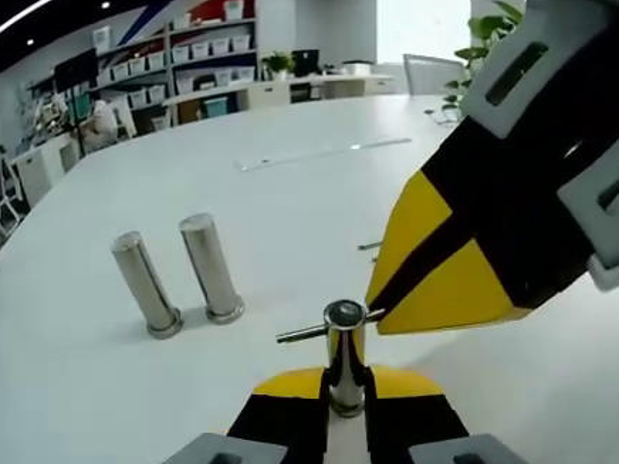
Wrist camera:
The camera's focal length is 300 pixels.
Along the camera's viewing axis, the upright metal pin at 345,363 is 0.10 m out.
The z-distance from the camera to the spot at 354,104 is 0.90 m.
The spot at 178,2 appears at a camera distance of 3.74 m.
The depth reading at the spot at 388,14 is 3.24 m.
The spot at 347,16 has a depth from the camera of 4.12 m.
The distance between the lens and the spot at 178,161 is 0.49 m.
